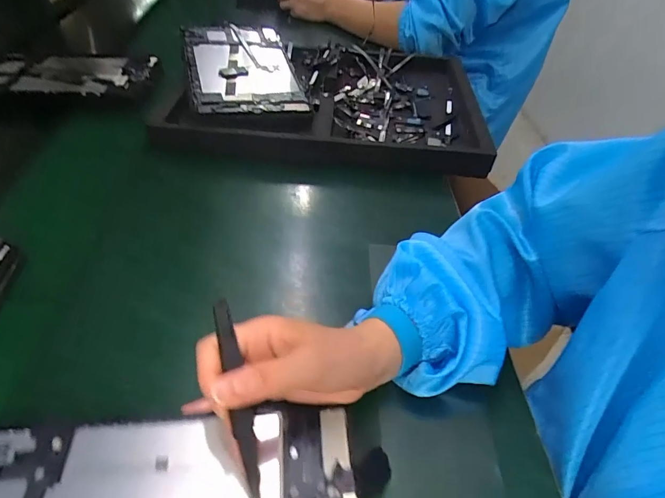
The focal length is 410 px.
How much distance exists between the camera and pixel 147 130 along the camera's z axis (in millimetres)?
519

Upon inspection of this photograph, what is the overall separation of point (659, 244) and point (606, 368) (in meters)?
0.08

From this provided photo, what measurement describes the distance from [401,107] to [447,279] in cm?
38.8

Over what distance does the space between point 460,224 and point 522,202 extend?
0.05m

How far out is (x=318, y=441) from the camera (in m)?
0.28

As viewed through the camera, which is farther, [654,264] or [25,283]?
[25,283]

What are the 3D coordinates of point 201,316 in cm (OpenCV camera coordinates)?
(-11.6, 6.0, 36.8)

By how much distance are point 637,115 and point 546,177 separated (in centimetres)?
107.4

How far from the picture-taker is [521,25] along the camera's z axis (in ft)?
2.61

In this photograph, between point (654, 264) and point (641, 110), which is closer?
point (654, 264)

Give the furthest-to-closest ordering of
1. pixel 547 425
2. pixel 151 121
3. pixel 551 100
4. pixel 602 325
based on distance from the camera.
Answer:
pixel 551 100 > pixel 151 121 > pixel 547 425 > pixel 602 325

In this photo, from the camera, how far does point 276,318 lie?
0.893 ft

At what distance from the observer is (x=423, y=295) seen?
302mm

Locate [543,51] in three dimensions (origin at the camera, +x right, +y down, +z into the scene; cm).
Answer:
(42.7, -40.0, 83.0)

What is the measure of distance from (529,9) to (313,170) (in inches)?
22.95

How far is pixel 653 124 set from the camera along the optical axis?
1140 mm

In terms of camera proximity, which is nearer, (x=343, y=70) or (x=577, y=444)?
(x=577, y=444)

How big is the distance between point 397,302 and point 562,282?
12.1cm

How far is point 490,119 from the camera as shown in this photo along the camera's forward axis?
35.69 inches

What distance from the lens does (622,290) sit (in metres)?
0.25

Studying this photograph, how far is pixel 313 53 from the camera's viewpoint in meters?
0.71

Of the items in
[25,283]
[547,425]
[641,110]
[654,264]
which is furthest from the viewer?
[641,110]

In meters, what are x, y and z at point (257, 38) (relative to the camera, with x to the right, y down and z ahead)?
(-0.127, -0.354, 0.691)
